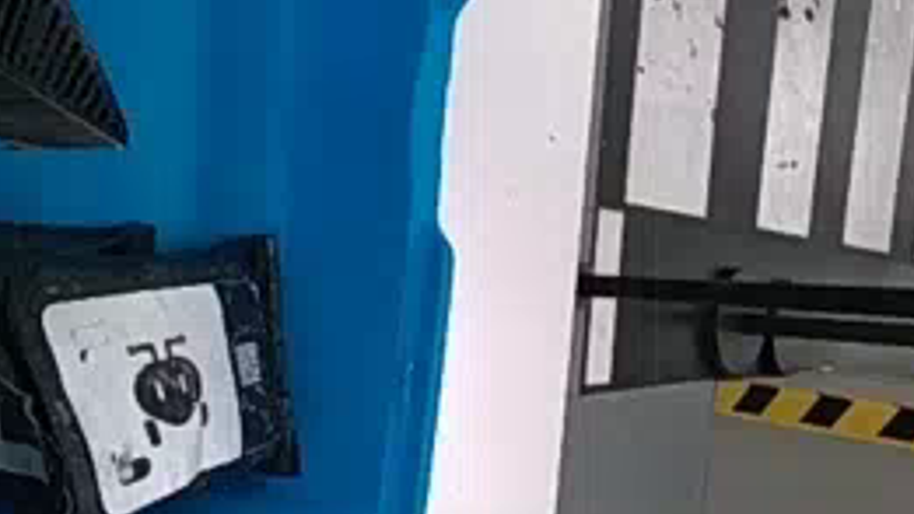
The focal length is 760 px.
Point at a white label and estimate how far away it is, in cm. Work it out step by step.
Position in the image: (141, 354)
Opposite edges: (125, 295), (188, 484)
Size in pixels = √((188 − 125)² + (484 − 295)²) = 199 px
Actual size ≈ 5.7 cm
Depth = focal length × actual size ÷ size in pixels = 760 × 5.7 ÷ 199 = 21.8 cm
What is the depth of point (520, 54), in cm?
38.6
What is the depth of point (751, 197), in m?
2.24
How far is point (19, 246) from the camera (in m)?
0.21
